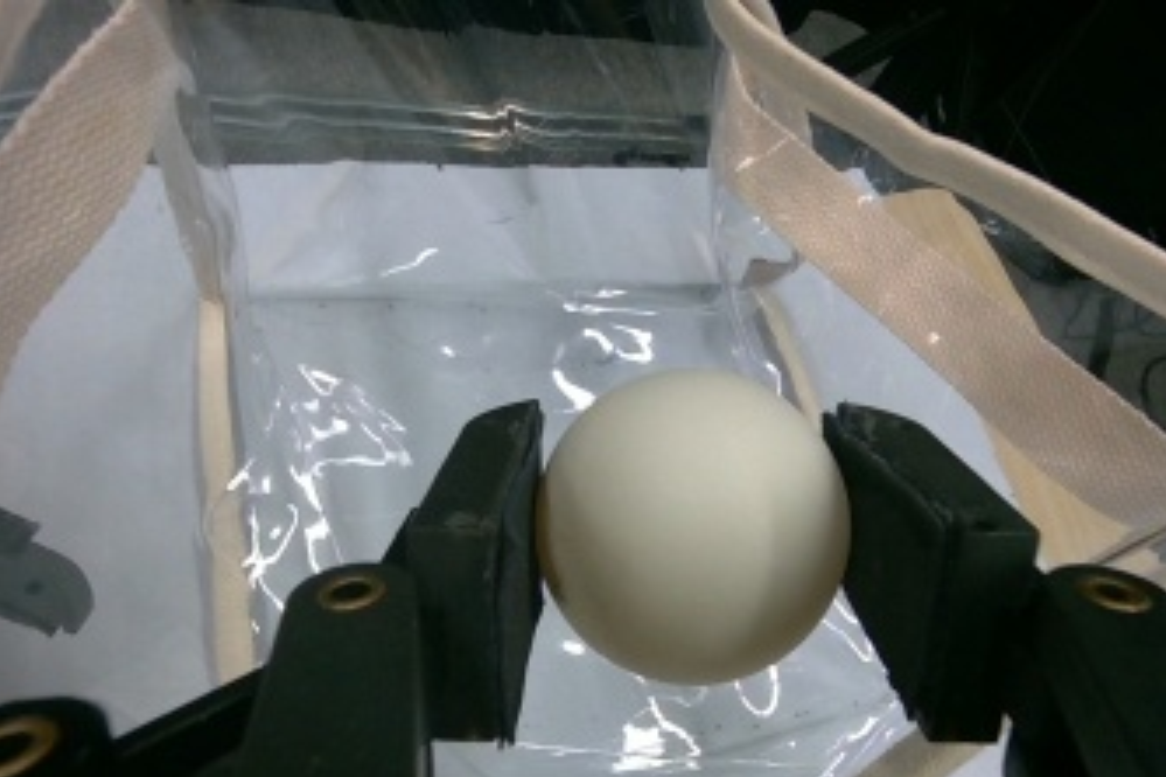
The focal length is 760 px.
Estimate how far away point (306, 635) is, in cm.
6.2
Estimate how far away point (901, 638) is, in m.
0.078
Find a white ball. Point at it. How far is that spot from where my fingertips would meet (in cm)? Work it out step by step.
Where the fingertips would meet: pixel (685, 463), depth ≈ 11.2 cm
White ball: pixel (691, 495), depth ≈ 8.1 cm
Ahead = object depth - fingertip depth = 8.1 - 11.2 = -3.1 cm
Right of the fingertips ≈ -0.2 cm
Down from the fingertips ≈ 0.2 cm
Distance = sqrt(ahead^2 + right^2 + down^2) = sqrt((-3.1)^2 + (-0.2)^2 + 0.2^2) = 3.1 cm
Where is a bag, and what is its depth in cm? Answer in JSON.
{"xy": [302, 236], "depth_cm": 31.6}
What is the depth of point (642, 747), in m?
0.266
